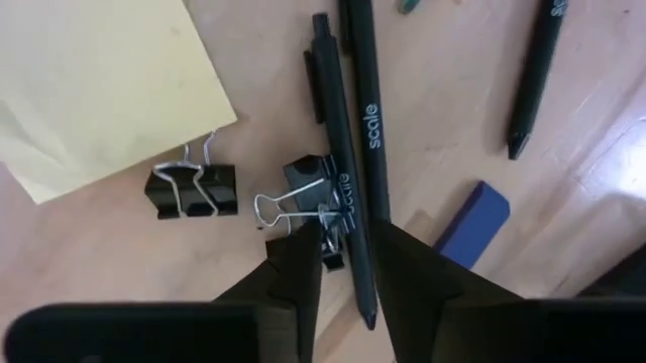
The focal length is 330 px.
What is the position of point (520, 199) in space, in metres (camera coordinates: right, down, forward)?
(0.100, 0.008, 0.164)

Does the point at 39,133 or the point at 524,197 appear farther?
the point at 524,197

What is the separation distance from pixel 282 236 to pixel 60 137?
9.4cm

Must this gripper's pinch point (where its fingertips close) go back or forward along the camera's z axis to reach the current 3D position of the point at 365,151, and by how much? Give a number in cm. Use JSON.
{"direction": "forward", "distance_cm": 3.0}

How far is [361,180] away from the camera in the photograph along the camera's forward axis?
0.146 m

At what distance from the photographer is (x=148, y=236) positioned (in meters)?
0.139

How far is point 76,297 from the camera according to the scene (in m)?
0.140

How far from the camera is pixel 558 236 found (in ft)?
0.566

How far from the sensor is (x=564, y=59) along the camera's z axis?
0.151 m

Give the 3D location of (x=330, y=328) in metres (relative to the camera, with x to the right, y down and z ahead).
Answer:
(0.005, 0.073, 0.163)

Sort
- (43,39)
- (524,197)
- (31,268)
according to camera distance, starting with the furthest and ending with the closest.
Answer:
(524,197) > (31,268) > (43,39)

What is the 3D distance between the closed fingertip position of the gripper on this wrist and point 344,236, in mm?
40

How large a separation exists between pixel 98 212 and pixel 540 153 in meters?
0.202

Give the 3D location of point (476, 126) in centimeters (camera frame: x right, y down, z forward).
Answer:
(7.2, -2.6, 15.2)

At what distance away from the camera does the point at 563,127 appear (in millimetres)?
159

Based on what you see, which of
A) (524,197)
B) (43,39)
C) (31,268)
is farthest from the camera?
(524,197)

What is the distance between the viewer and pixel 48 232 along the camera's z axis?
13.2 cm

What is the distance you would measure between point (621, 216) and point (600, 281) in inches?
1.51

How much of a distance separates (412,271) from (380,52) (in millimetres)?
100

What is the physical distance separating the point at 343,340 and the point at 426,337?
11.2 centimetres

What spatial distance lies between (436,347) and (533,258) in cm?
14.4

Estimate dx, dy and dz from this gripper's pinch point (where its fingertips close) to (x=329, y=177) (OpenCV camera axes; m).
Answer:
(-0.007, -0.020, 0.027)

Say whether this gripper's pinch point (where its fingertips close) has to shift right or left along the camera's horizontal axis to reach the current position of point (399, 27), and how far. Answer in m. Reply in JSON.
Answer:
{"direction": "right", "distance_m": 0.022}

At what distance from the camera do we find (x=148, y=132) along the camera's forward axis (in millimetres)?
126

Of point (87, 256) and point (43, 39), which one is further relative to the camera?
point (87, 256)

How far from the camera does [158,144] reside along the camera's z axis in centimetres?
12.7
